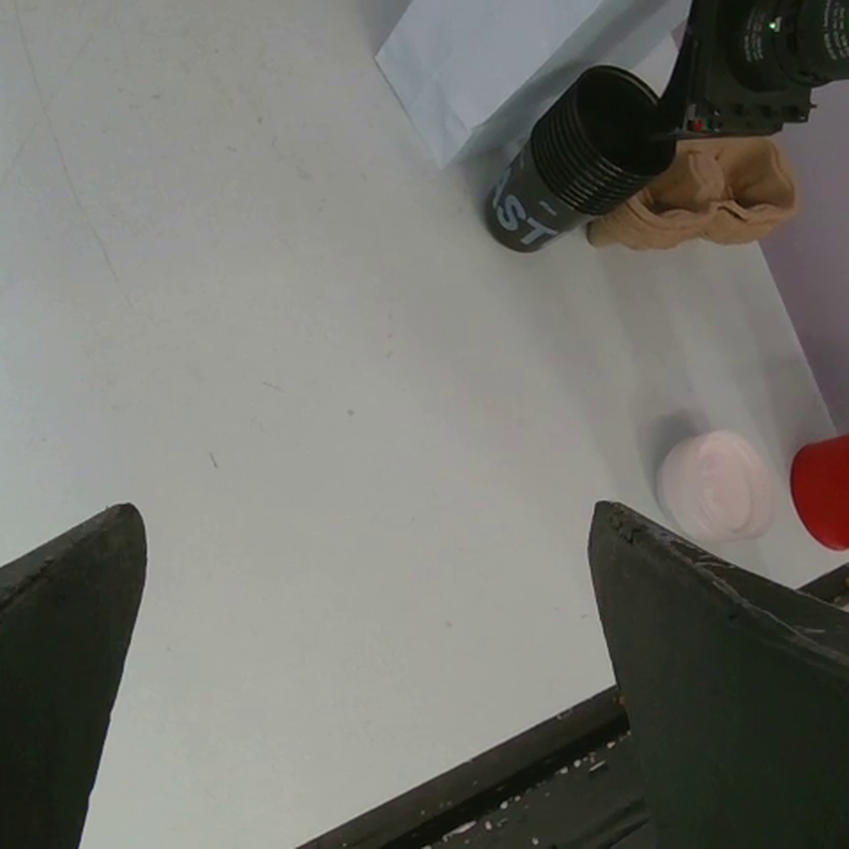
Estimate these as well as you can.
**Question:** What's the z-distance of the black cup from the camera? (in centimetres)
**Answer:** The black cup sits about 52.4 centimetres away.

**Question:** is the black cup thinner than 10 centimetres across
(yes/no)
**Answer:** yes

